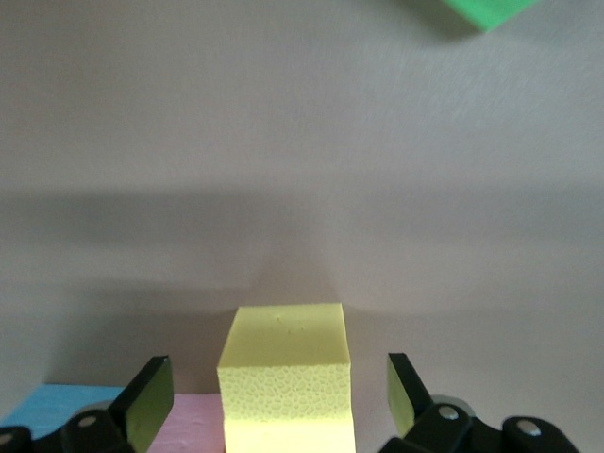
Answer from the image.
1. Imagine a barrier running down the right edge of the frame. Which would be nearer to it sideways, the yellow cube at pixel (284, 367) or the green block at pixel (487, 14)?
[a] the yellow cube [b] the green block
b
2. If the photo is rotated 90 degrees clockwise, which ends up farther right: the green block at pixel (487, 14) or the yellow cube at pixel (284, 367)?
[a] the yellow cube [b] the green block
b
3. After the green block at pixel (487, 14) and the pink block at pixel (192, 428) trade places, the green block at pixel (487, 14) ends up on which side of where it started in the image, right or left?
[a] left [b] right
a
4. Wiping the photo from its left edge toward its right edge, which gets reached sooner, the yellow cube at pixel (284, 367) or the pink block at pixel (192, 428)?
[a] the pink block [b] the yellow cube
a
5. If y grows downward from the top of the photo, does the green block at pixel (487, 14) have a bigger y than the pink block at pixel (192, 428)?
[a] yes [b] no
b
